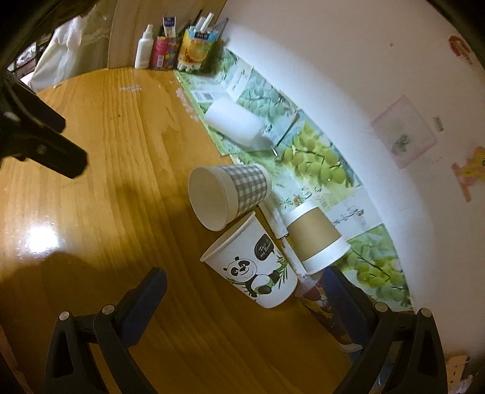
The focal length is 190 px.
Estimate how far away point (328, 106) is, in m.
0.226
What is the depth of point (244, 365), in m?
0.163
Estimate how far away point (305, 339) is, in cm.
20.4
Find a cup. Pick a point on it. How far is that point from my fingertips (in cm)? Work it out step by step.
Where the fingertips would meet: pixel (246, 265), depth ≈ 12.9 cm
Cup: pixel (245, 256), depth ≈ 16.1 cm
Forward = object depth − fingertip depth = 16.1 − 12.9 = 3.2 cm
Right of the fingertips ≈ -0.1 cm
Down from the fingertips ≈ 0.1 cm
Distance = √(forward² + right² + down²) = √(3.2² + (-0.1)² + 0.1²) = 3.2 cm
